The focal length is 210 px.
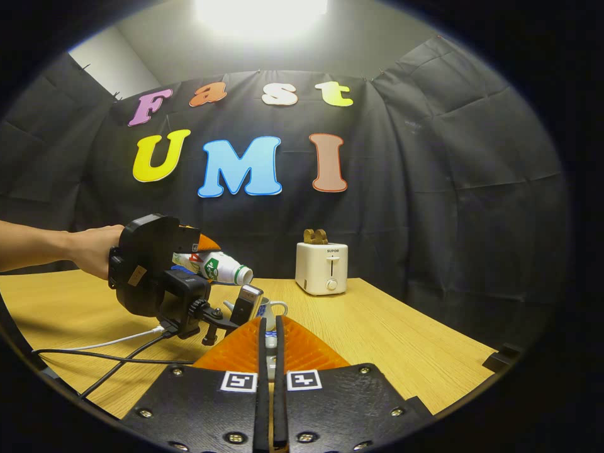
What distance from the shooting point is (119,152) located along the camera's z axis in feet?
2.201

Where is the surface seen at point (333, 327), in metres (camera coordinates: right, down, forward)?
(0.067, 0.208, 0.325)

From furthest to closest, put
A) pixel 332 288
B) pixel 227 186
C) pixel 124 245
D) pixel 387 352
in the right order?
pixel 227 186 > pixel 332 288 > pixel 387 352 > pixel 124 245

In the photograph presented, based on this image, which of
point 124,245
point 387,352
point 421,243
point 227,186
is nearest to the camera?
point 124,245

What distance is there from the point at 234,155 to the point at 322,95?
64.2 centimetres

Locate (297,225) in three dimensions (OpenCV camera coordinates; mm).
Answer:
(-16, -4, 803)

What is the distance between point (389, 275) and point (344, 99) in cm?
102.4

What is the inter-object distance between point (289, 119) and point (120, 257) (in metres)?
0.957

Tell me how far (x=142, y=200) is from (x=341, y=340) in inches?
37.65

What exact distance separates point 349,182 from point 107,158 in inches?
51.55

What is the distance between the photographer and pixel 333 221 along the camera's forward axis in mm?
827

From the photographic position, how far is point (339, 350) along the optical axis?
0.778 ft

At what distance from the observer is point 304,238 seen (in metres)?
0.714

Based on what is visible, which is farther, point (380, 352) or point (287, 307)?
point (287, 307)

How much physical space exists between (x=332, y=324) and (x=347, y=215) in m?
0.573

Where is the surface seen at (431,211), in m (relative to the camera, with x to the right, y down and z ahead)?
(0.503, -0.068, 0.647)

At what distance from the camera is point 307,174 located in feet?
2.692

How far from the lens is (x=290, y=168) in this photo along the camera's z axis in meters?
0.812

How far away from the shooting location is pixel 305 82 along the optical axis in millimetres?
892

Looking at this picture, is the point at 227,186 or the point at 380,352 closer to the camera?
the point at 380,352

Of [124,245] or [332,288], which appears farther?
[332,288]

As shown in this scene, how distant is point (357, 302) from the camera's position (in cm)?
47.3

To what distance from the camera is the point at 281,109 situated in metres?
0.849
